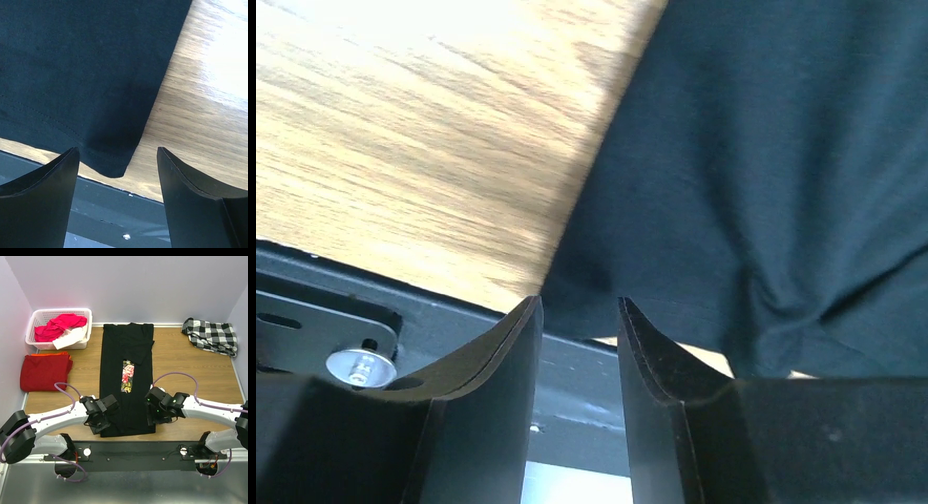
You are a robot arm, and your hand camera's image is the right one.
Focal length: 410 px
* **finger-to-black shirt located at column 760, row 157 gap:** 80 millimeters.
